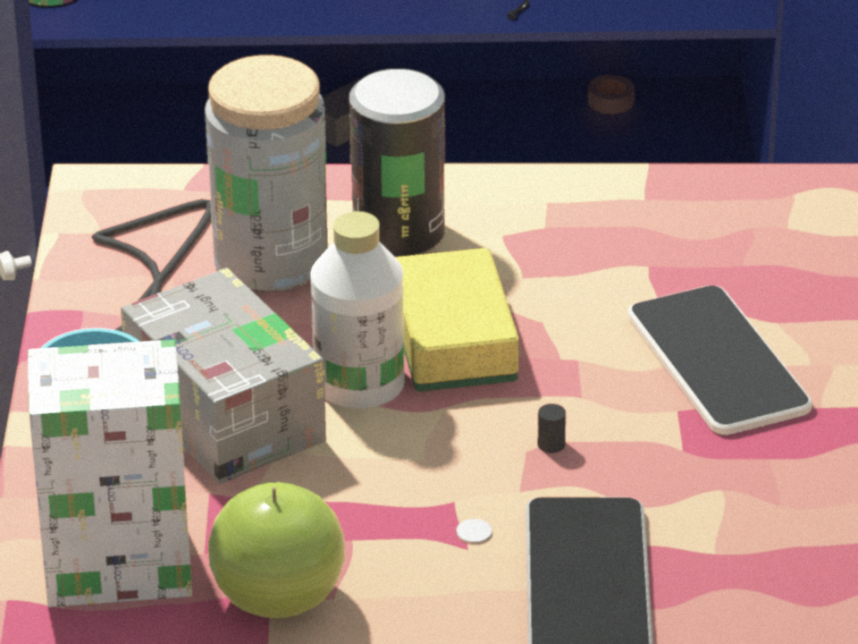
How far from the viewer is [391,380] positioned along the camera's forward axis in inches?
87.90

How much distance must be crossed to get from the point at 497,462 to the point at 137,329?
25.3cm

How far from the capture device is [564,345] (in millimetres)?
2290

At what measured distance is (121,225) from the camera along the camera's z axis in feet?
7.870

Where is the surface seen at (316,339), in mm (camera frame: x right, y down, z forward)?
(-75, 12, 2221)

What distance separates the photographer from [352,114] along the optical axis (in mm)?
2322

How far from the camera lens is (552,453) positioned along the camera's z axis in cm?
219.4

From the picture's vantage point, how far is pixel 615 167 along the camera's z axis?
8.092 ft

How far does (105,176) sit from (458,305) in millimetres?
338

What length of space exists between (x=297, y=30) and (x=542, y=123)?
0.391 meters

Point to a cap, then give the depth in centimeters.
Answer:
(551, 427), 218.2 centimeters

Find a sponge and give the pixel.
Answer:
(457, 321)

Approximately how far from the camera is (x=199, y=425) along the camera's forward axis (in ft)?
7.099

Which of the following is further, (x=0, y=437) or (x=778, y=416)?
(x=0, y=437)

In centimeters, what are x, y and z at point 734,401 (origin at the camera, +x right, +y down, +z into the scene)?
(20.3, 5.3, 222.5)

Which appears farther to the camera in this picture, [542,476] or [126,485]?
[542,476]

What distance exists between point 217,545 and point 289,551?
0.048m

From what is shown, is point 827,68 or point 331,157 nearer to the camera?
point 827,68

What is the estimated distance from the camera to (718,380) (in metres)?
2.243
